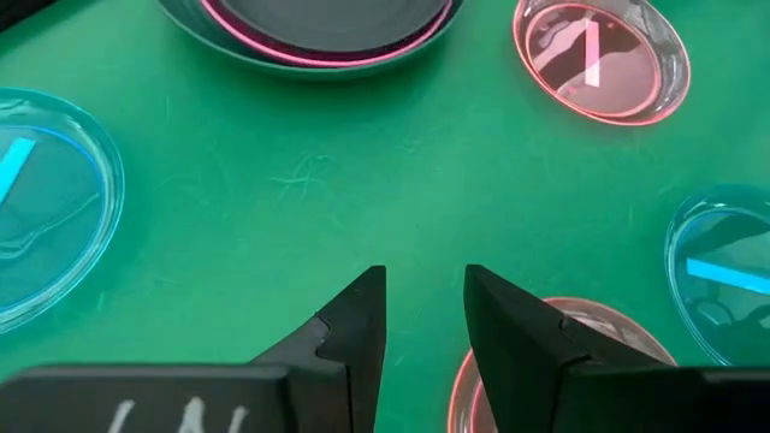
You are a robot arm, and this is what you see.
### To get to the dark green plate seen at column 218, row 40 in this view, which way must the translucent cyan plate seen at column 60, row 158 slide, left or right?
Right

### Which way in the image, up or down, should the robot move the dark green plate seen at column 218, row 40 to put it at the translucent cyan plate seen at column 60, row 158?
Down

